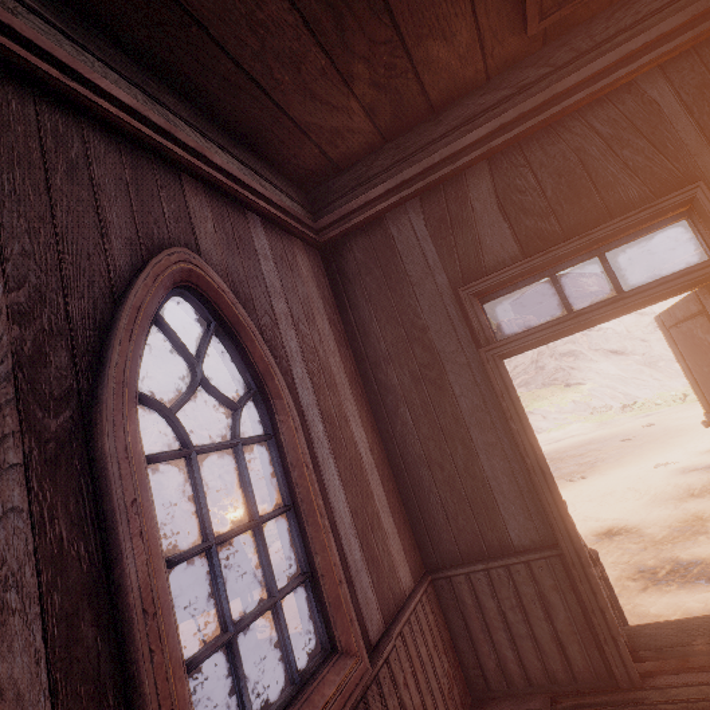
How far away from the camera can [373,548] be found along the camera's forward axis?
2882mm

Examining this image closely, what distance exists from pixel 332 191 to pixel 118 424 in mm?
3122

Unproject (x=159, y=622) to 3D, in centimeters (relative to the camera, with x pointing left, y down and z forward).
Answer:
(61, 82, 136)

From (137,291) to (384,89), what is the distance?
8.25 ft

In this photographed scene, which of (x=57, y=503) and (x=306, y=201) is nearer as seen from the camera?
(x=57, y=503)

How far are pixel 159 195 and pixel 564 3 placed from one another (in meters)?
3.00

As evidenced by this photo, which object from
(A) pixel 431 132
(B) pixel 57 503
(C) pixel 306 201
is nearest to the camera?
(B) pixel 57 503

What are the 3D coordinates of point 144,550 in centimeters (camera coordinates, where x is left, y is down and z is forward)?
(67, 62, 140)

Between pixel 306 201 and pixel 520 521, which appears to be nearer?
pixel 520 521

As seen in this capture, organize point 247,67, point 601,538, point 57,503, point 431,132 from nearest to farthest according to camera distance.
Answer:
1. point 57,503
2. point 247,67
3. point 431,132
4. point 601,538

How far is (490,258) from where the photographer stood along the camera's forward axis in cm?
339

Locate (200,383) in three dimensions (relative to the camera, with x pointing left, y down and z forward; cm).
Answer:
(74, 13, 206)

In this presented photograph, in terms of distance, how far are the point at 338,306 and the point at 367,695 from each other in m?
2.73

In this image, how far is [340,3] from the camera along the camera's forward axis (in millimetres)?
2417

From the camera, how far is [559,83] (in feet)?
10.4

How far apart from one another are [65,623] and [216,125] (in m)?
2.96

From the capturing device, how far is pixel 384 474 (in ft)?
11.4

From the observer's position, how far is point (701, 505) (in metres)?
8.04

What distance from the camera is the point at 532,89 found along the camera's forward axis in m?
3.28

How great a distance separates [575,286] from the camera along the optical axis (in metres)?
51.6

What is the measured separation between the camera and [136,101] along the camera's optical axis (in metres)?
2.20

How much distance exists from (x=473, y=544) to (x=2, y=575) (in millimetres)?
2970

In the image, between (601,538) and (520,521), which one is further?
(601,538)
